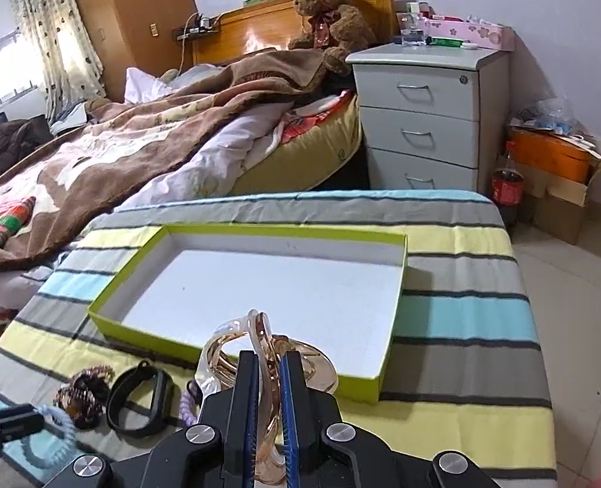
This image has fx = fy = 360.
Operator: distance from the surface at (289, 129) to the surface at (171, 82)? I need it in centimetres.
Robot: It's about 120 cm.
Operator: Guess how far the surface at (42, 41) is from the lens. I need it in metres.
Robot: Around 1.86 m.
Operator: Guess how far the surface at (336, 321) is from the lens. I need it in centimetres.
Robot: The surface at (336, 321) sits about 29 cm away.
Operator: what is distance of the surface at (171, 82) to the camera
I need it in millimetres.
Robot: That's 1819 mm.
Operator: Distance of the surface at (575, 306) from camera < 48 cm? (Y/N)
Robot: N
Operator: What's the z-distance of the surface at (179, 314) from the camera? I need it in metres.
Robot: 0.33 m or so.
